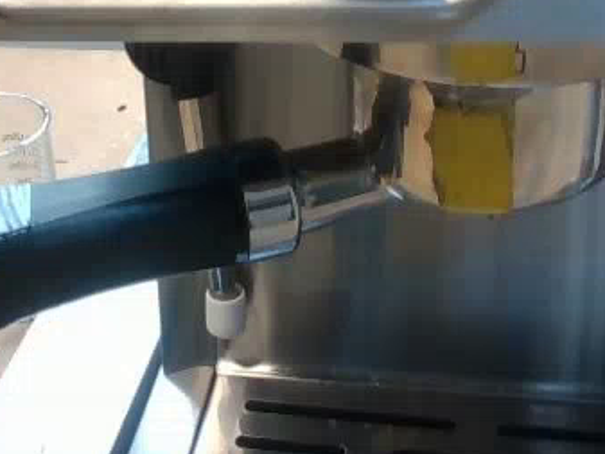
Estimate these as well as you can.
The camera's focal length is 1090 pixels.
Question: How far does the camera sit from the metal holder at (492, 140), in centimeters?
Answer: 22.2

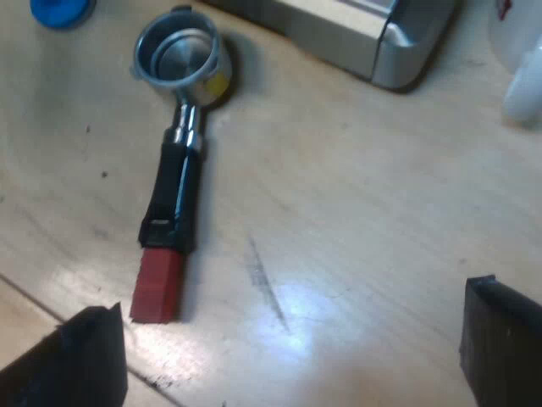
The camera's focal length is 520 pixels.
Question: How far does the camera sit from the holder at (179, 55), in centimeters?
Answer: 36.2

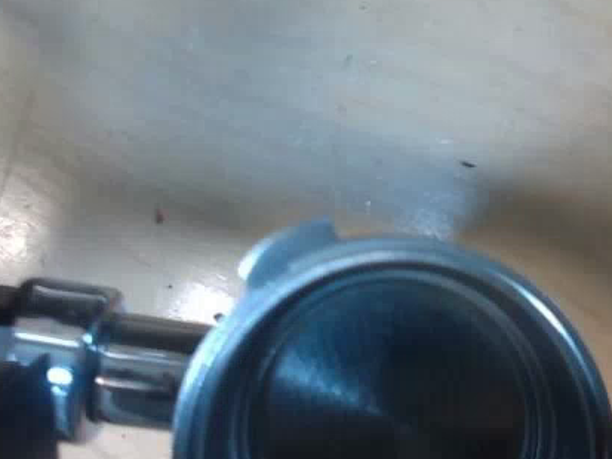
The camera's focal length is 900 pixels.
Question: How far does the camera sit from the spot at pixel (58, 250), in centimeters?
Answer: 31.2

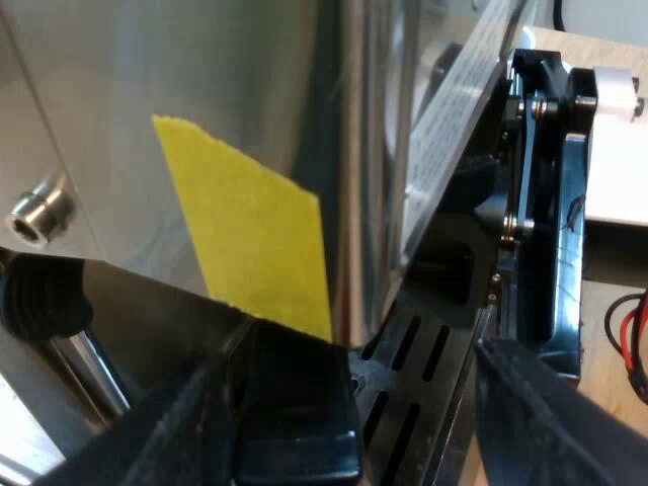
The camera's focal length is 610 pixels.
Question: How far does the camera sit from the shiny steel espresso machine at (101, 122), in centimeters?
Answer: 9.4

